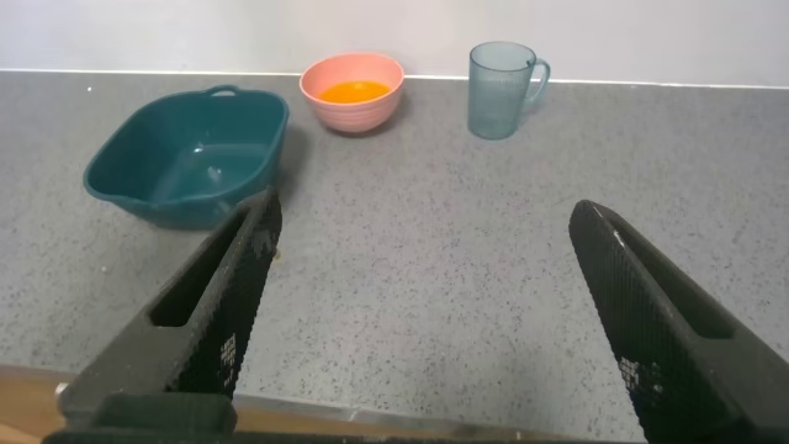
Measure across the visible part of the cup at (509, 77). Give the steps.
True size ≈ 12.3 cm
Edges: (509, 42), (509, 135)
Size in pixels = 135 − 42 = 93 px
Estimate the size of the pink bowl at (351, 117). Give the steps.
True size ≈ 14.4 cm
Edges: (303, 93), (401, 93)
Size in pixels = 401 − 303 = 98 px
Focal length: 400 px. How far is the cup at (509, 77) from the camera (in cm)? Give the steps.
Depth = focal length × true size ÷ size in pixels = 400 × 12.3 ÷ 93 = 52.9 cm
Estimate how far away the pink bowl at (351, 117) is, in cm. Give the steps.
Depth = focal length × true size ÷ size in pixels = 400 × 14.4 ÷ 98 = 58.8 cm
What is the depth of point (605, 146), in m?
0.551
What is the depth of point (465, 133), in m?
0.585
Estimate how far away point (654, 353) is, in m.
0.083
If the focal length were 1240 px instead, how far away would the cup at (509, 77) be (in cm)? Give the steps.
Depth = focal length × true size ÷ size in pixels = 1240 × 12.3 ÷ 93 = 164.0 cm
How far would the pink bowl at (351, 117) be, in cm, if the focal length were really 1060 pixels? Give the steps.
Depth = focal length × true size ÷ size in pixels = 1060 × 14.4 ÷ 98 = 155.8 cm
